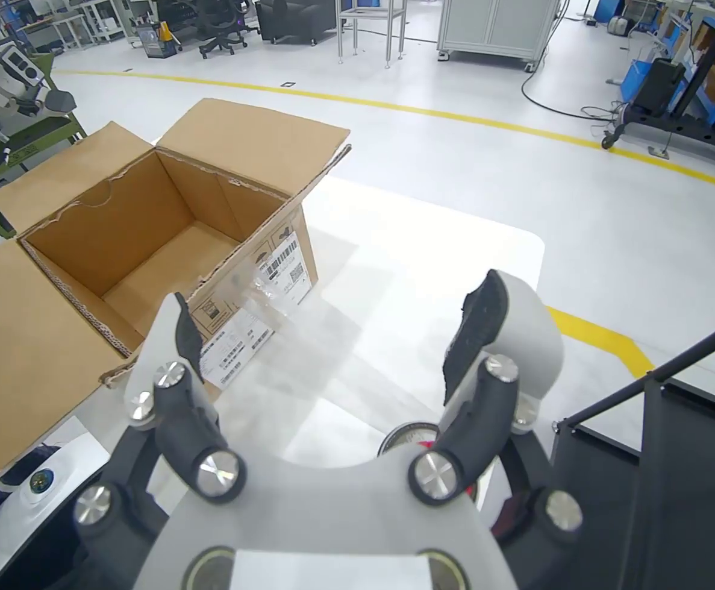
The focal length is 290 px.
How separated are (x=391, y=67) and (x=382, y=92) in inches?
26.74

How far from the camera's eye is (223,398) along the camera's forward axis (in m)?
0.36

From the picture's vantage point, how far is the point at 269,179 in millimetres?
343

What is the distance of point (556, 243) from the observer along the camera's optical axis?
1.35 m

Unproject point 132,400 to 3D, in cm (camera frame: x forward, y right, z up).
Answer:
(7.7, -6.4, -3.0)

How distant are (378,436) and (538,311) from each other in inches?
11.85

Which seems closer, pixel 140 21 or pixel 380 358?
pixel 380 358

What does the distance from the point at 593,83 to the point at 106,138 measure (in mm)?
3706

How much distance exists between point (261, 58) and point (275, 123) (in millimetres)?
3762

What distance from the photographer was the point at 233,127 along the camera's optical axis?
1.303 ft

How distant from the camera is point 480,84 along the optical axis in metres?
2.45

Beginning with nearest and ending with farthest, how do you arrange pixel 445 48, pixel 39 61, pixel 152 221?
1. pixel 152 221
2. pixel 39 61
3. pixel 445 48

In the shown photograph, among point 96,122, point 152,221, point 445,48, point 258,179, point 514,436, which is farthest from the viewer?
point 445,48

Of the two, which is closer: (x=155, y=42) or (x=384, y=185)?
(x=384, y=185)

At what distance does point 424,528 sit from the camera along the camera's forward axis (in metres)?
0.05

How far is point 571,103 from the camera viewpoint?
7.225 ft

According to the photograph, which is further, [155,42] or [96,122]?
[155,42]

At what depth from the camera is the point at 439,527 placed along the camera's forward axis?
0.180 feet

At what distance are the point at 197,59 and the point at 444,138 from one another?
334.3cm

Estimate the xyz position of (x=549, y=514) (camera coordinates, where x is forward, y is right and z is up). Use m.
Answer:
(0.063, 0.041, -0.048)

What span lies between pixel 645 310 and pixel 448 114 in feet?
5.86

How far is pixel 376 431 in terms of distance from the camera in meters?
0.34

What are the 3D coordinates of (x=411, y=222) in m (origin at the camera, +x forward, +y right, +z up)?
(0.523, 0.094, 0.131)
